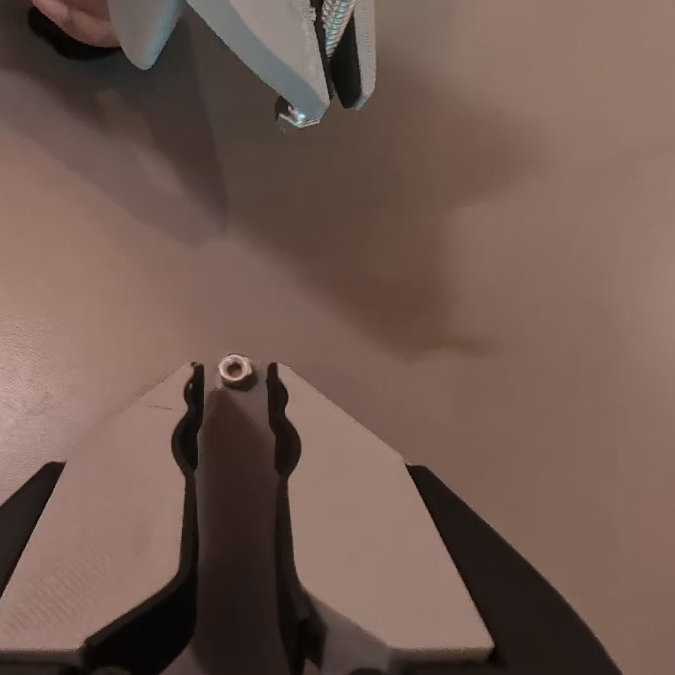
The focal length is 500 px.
The range from the camera to the small silver hex nut @ (235, 373) is 16.1 cm.
The depth of point (119, 311) is 16.2 cm.
Seen from the camera, point (477, 259) lies at a depth of 19.9 cm.
Seen from the camera, point (431, 225) lies at a depth of 20.2 cm.
The depth of point (231, 659) is 12.3 cm.
